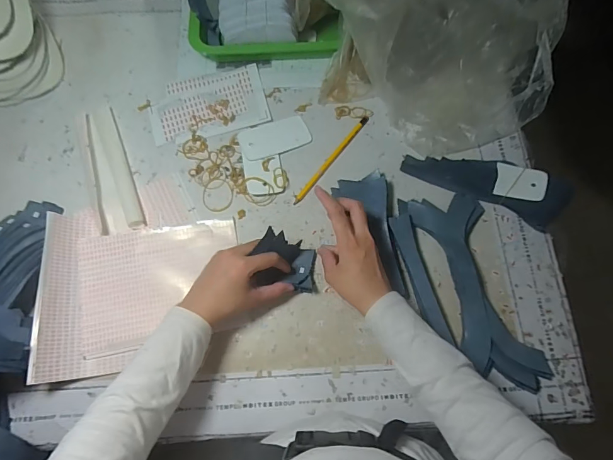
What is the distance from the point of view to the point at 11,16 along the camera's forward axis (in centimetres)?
53.2

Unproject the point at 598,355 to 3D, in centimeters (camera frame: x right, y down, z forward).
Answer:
(108.4, 46.7, 141.7)

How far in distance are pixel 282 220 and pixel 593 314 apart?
4.755 ft

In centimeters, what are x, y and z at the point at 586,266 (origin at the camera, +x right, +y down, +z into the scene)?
(106.2, 13.7, 144.5)

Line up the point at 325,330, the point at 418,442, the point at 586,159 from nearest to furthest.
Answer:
the point at 418,442 → the point at 325,330 → the point at 586,159

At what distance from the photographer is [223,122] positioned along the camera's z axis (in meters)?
0.578

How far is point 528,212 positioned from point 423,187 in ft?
0.475

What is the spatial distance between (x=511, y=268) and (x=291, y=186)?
31.9 cm

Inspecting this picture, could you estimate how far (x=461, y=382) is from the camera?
354 mm

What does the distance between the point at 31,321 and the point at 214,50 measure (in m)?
0.447

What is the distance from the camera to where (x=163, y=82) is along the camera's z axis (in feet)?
1.985

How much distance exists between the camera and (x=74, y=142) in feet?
1.857

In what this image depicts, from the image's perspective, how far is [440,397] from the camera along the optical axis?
14.01 inches

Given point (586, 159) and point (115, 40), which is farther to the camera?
point (586, 159)

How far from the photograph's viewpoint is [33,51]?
58.4 cm

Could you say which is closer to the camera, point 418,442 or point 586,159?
point 418,442

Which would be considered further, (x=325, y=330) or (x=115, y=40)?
(x=115, y=40)

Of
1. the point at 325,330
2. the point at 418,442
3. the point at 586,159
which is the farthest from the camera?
the point at 586,159

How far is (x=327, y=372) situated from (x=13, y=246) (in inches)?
15.76

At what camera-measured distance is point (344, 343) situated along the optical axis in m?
0.479

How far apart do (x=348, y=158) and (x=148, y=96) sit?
32.8 centimetres

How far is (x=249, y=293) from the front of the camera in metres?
0.447

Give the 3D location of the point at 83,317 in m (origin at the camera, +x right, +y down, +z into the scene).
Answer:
(-0.279, 0.109, 0.476)
